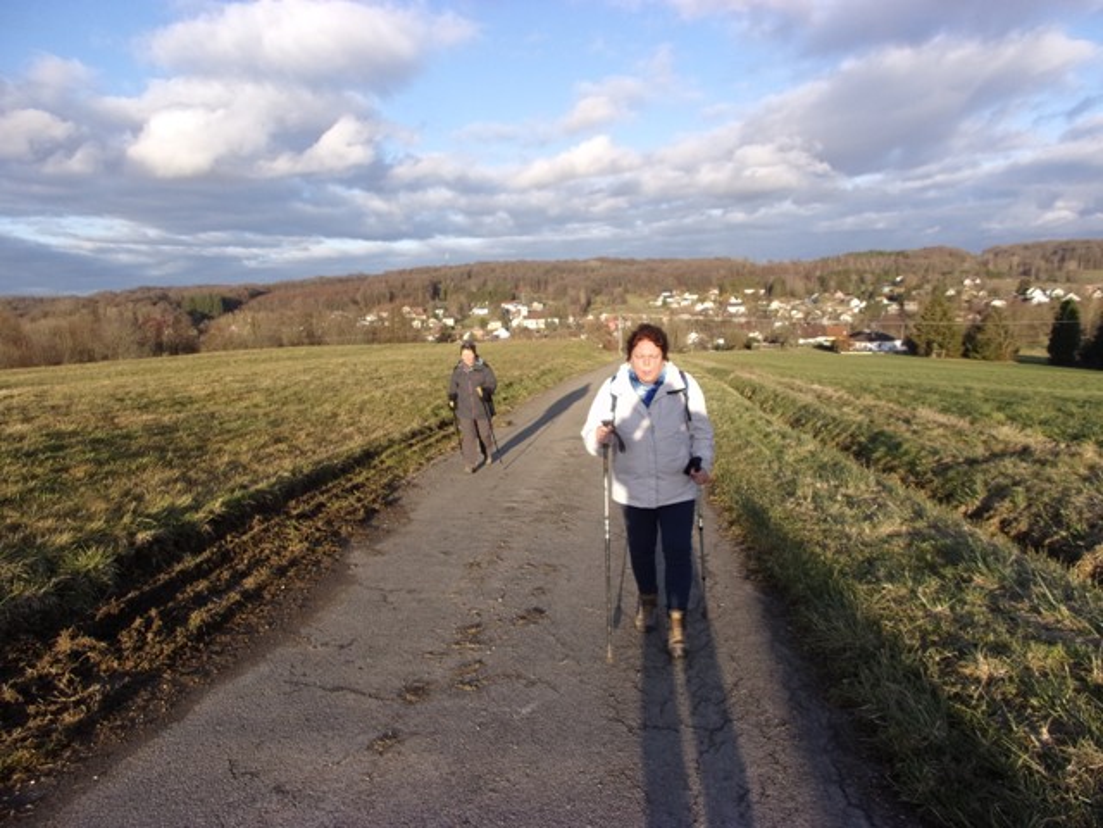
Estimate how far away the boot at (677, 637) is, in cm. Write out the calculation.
Opposite edges: (677, 609), (677, 659)
Physical size ≈ 23.9 cm
Size in the image = 659 − 609 = 50 px
Focal length ≈ 800 px
Depth = focal length × physical size / size in the image = 800 × 23.9 / 50 = 382.4 cm
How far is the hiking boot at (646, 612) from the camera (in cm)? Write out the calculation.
Opposite edges: (647, 595), (645, 632)
Physical size ≈ 19.6 cm
Size in the image = √((647 − 645)² + (632 − 595)²) = 37 px
Depth = focal length × physical size / size in the image = 800 × 19.6 / 37 = 423.8 cm
